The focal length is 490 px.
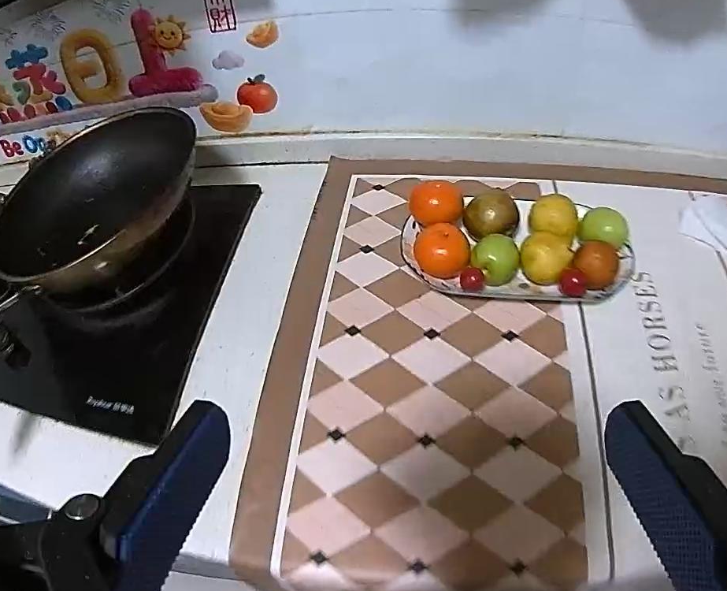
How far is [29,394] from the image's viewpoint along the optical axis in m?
0.503

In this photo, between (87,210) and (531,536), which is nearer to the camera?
(531,536)

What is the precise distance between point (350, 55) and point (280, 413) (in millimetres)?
460

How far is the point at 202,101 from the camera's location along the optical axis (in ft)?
2.216

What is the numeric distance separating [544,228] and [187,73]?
0.552 m

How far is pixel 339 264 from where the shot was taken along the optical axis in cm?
58.8

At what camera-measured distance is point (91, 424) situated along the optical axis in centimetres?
47.3

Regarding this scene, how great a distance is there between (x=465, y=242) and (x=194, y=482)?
0.461m

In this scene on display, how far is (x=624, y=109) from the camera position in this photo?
585 millimetres

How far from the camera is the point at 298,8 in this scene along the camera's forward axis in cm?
54.4

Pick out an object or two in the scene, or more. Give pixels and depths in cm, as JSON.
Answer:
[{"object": "wok", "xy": [97, 197], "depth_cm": 61.7}]

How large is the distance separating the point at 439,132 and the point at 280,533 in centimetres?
56.3

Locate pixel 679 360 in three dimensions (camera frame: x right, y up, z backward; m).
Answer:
(0.343, -0.077, -0.446)

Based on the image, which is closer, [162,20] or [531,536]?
[531,536]

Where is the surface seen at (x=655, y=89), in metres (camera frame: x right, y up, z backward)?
(0.409, 0.290, -0.548)

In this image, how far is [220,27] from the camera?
575 mm

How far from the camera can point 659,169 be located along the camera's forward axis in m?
0.640

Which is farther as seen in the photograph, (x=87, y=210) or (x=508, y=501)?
(x=87, y=210)
